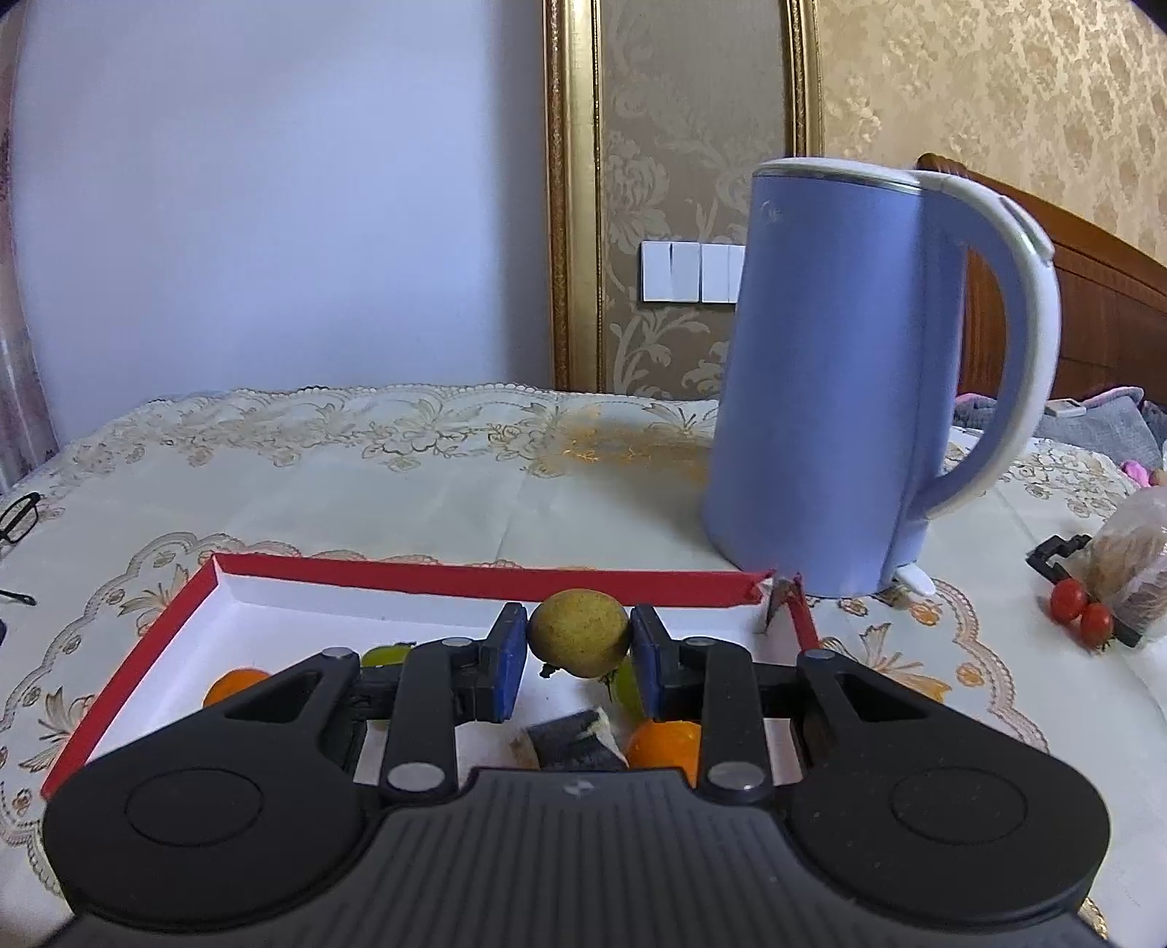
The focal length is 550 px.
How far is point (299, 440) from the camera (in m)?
0.481
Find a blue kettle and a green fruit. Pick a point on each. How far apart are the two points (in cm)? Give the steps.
Blue kettle: at (828, 485), depth ≈ 25.7 cm
Green fruit: at (581, 633), depth ≈ 12.8 cm
Offset in the image plane ≈ 13.2 cm
Depth offset = 25.7 - 12.8 = 12.9 cm
Distance = √(offset in the image plane² + depth offset²) = √(13.2² + 12.9²) = 18.5 cm
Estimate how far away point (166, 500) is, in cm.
39.0
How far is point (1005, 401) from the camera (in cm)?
18.3
